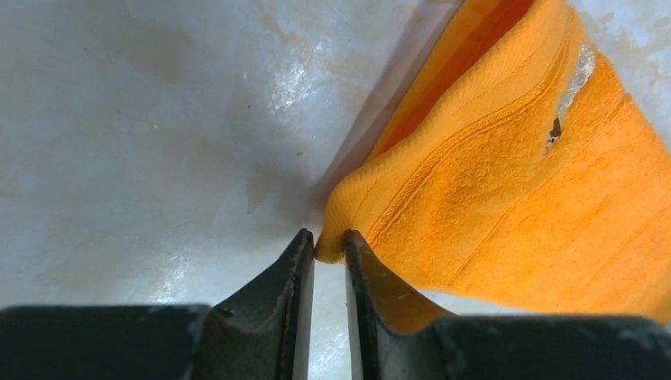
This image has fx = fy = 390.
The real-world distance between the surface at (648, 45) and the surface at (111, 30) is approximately 21.8 cm.
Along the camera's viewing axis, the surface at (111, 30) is 9.3 cm out.
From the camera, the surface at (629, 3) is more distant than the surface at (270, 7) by 5.4 cm.
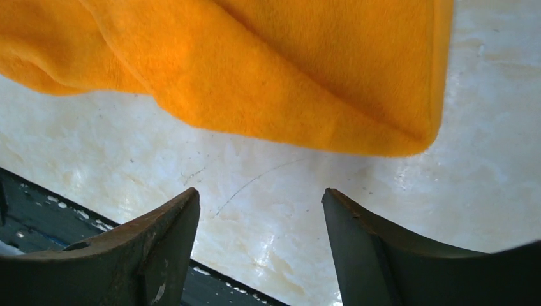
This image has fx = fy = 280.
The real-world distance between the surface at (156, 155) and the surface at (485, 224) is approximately 26.0 cm.
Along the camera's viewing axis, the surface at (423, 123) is 16.8 cm out.
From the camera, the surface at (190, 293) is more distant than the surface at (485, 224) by 11.6 cm.
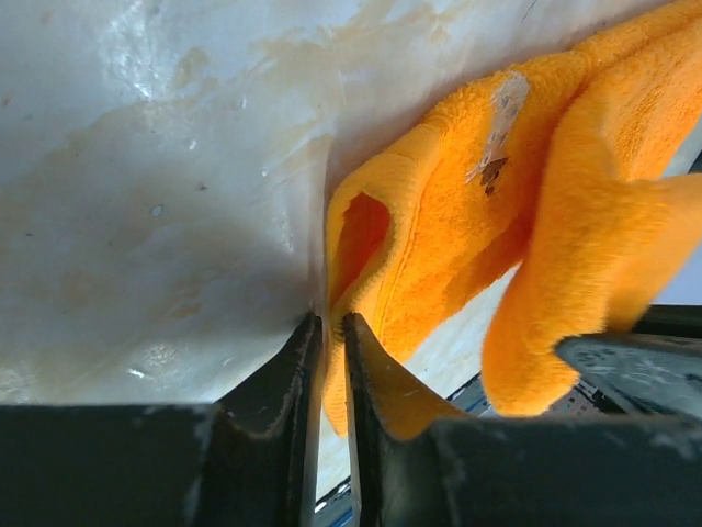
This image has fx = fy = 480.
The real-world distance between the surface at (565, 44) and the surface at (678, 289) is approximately 74.6 cm.
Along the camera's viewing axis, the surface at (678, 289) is 75.1 cm out.
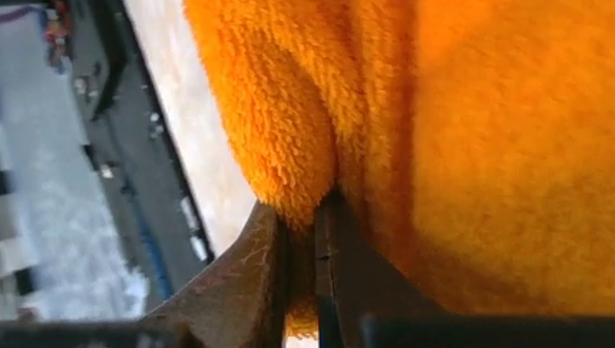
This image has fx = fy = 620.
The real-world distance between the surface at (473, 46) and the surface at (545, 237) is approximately 3.6 cm.
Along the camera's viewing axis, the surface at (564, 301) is 10.9 cm out.
